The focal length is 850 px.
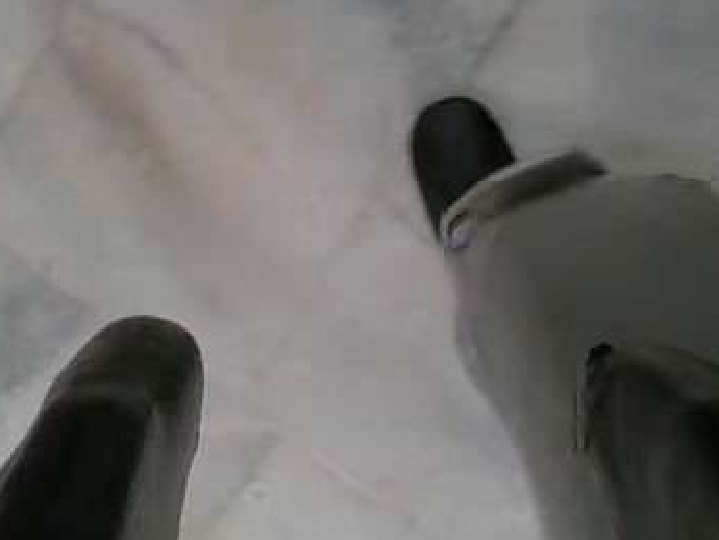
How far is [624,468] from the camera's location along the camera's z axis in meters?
0.094

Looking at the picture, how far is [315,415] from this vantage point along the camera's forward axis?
2.186 ft

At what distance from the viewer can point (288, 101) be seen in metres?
0.626

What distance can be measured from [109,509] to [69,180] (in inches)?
24.79

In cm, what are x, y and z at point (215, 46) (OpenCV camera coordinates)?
(-10.7, -16.5, 62.4)

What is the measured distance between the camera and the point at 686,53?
59.7cm

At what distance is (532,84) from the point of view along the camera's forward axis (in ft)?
2.000

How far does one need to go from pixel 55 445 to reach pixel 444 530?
643 millimetres

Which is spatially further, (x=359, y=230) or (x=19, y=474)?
(x=359, y=230)

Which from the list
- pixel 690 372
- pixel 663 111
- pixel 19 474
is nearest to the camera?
pixel 19 474

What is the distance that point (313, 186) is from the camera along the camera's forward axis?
2.084 ft

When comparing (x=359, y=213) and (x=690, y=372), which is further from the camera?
(x=359, y=213)

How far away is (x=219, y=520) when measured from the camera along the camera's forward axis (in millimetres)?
690

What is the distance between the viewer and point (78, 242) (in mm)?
659

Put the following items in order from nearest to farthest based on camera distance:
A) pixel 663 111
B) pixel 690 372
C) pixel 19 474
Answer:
pixel 19 474 → pixel 690 372 → pixel 663 111

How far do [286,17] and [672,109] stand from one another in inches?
11.14

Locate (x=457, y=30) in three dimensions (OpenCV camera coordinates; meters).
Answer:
(0.070, -0.171, 0.608)

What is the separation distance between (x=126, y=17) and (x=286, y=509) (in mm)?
407

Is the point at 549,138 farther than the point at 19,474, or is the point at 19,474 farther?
the point at 549,138

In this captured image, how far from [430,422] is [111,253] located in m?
0.284

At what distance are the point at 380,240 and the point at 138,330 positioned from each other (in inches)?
21.49

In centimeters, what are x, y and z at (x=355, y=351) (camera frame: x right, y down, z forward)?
(-0.3, 6.4, 65.4)

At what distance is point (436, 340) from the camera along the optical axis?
25.46 inches
